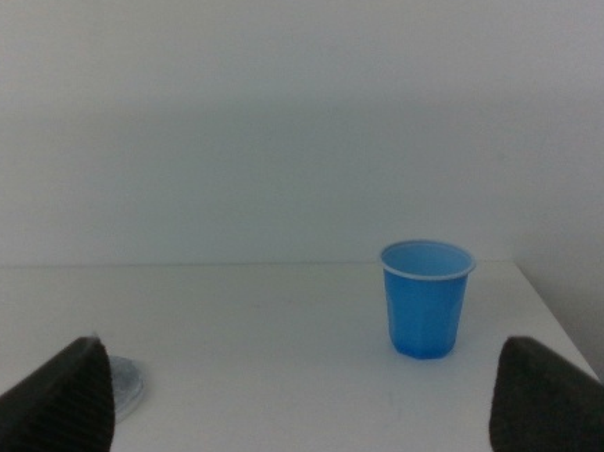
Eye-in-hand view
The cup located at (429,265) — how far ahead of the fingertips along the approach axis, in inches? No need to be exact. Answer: 14 inches
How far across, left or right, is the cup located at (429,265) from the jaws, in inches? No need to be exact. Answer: right by 5 inches
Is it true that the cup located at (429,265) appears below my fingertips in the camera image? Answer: no
